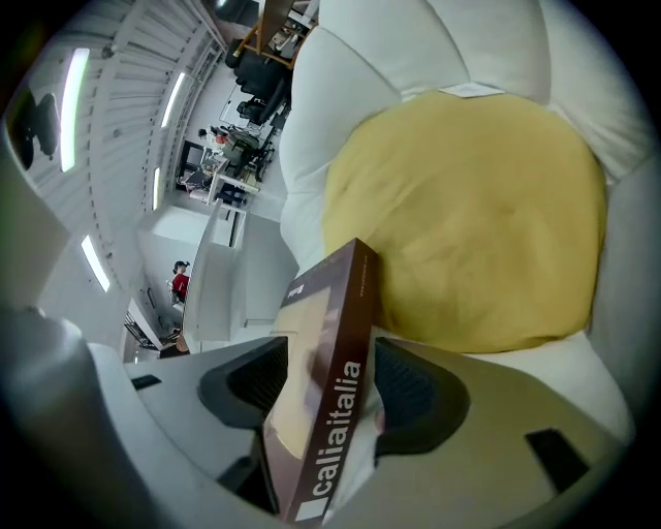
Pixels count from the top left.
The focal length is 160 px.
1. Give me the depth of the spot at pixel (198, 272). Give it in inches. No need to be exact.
About 12 inches.
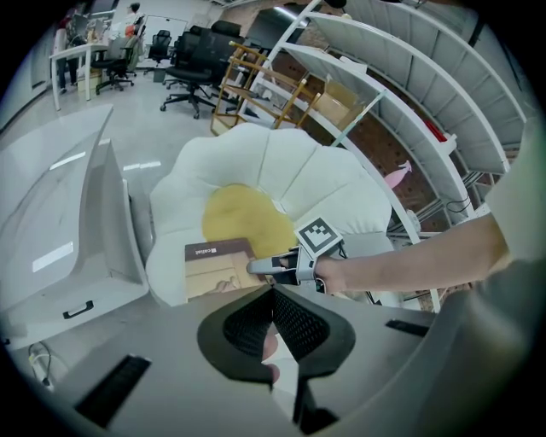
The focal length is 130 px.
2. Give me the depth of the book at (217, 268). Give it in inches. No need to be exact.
About 10 inches.
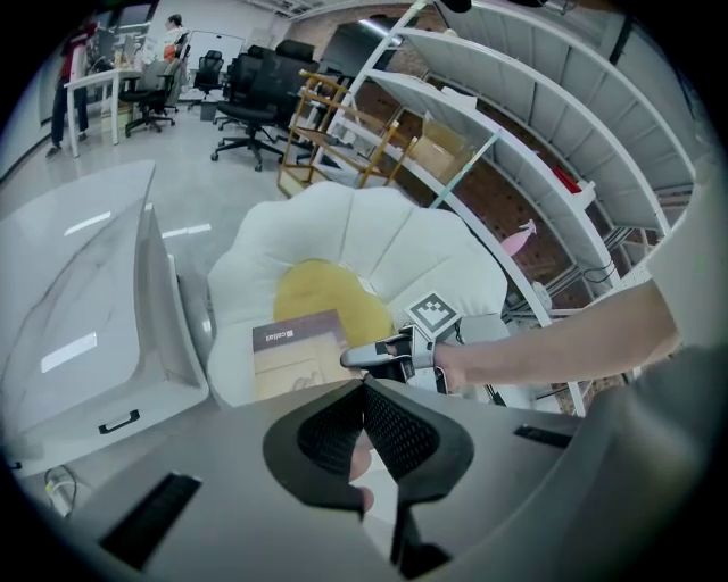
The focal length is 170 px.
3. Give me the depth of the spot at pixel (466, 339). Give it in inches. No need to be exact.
About 16 inches.
